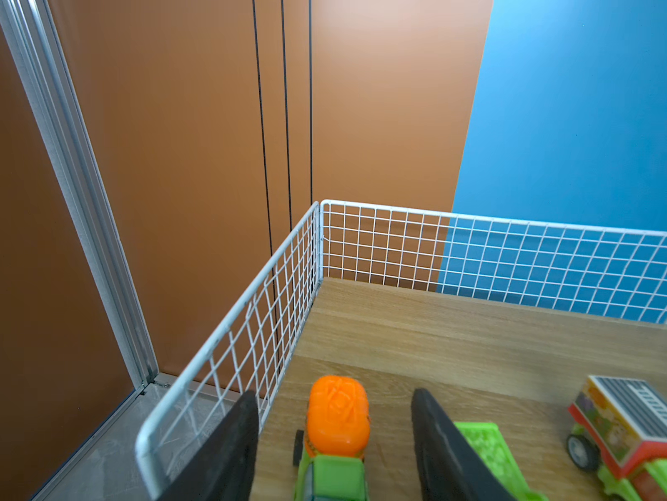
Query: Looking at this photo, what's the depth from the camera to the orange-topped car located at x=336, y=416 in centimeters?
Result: 9.3 centimetres or so.
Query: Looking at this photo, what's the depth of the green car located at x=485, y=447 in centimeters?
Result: 10.8 centimetres or so.
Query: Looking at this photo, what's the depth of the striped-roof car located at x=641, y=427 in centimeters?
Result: 10.9 centimetres or so.
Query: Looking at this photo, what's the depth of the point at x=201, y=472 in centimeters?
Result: 6.4 centimetres or so.
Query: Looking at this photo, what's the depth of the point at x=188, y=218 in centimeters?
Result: 49.4 centimetres or so.
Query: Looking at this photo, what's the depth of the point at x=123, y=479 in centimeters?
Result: 49.0 centimetres or so.
